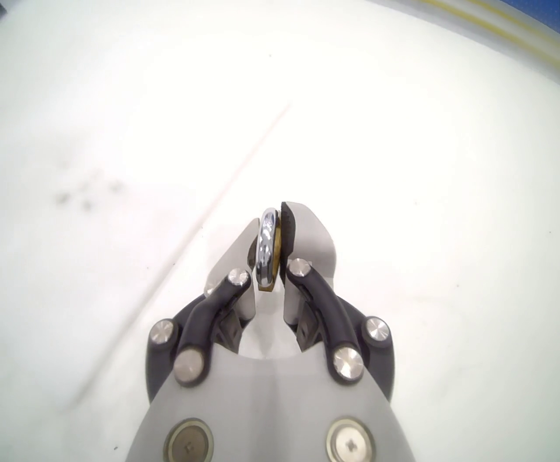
<question>Let me know the depth of the tabletop seen at x=393, y=132.</question>
<answer>approximately 19.7 centimeters</answer>
<question>quick q: point x=264, y=358 under 10 centimeters from the cam? (Y/N)</question>
<answer>N</answer>
<question>Point x=119, y=115 — depth?</question>
<answer>approximately 19.4 centimeters</answer>
<question>How much distance separates the camera from point x=380, y=265?</question>
<answer>approximately 16.2 centimeters</answer>
<question>How do point x=136, y=365 and point x=337, y=13 compare, which is closer to the camera?</question>
<answer>point x=136, y=365</answer>
<question>Report the depth value at point x=246, y=30.</question>
<answer>approximately 23.2 centimeters</answer>
